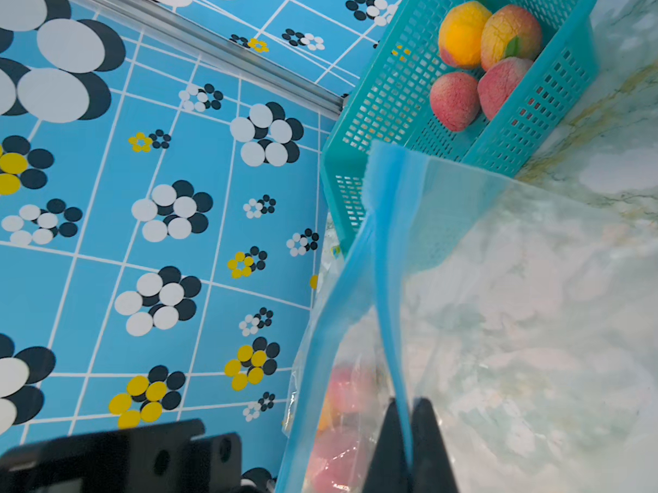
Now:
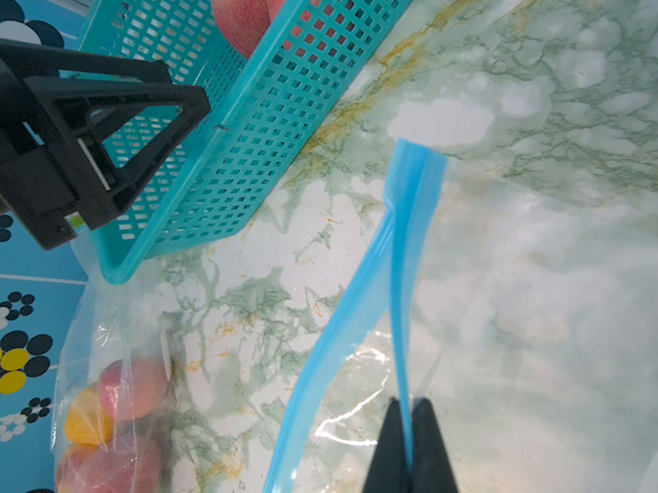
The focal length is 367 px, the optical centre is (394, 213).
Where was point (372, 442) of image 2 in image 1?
[575, 456]
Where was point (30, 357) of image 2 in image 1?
[267, 358]
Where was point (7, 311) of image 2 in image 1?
[258, 321]
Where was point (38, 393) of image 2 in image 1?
[269, 388]
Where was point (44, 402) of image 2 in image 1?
[271, 397]
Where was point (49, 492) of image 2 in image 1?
[266, 471]
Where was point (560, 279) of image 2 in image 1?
out of view
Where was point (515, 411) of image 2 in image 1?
out of view
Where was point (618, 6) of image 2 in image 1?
out of view
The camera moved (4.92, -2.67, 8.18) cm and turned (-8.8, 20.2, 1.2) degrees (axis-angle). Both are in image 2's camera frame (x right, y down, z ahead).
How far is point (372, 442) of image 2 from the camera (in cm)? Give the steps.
In image 1: (575, 456)
Lens distortion: small, but non-square pixels can throw off triangulation
Depth by eye ≈ 26.9 cm
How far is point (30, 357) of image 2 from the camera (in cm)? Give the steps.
In image 1: (267, 358)
Lens distortion: small, but non-square pixels can throw off triangulation
Depth by eye ≈ 52.5 cm
